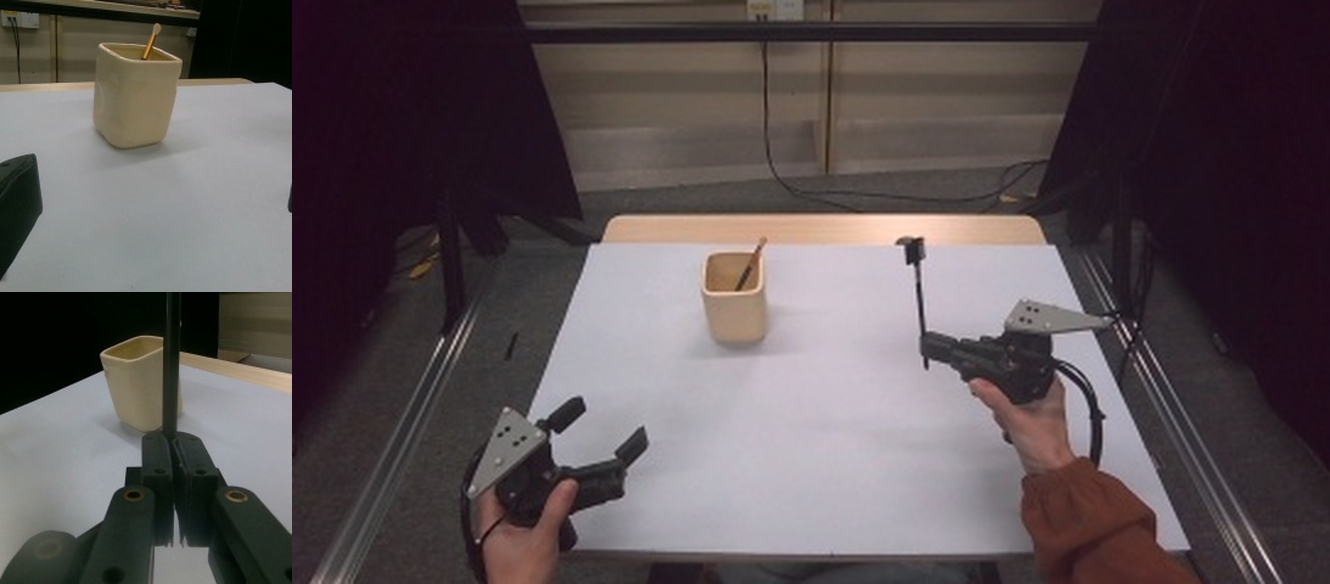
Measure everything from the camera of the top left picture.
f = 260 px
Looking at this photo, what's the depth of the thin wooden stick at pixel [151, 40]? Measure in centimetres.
33.8 cm, roughly.
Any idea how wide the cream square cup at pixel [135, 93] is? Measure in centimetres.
Probably around 9.6 cm.
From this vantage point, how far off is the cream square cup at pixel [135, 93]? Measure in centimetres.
Looks like 28.2 cm.
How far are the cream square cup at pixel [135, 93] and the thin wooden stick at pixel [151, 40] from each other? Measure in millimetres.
Roughly 98 mm in a straight line.
